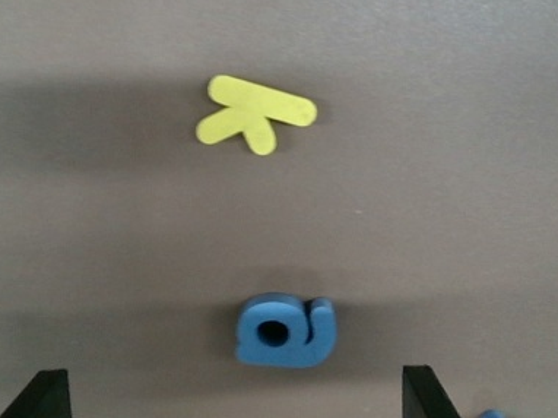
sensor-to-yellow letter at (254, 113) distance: 17.3 cm
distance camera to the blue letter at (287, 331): 19.9 cm
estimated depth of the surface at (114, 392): 20.6 cm
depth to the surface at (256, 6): 17.1 cm
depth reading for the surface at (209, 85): 17.7 cm
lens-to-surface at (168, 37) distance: 17.3 cm
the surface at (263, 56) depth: 17.5 cm
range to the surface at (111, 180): 18.6 cm
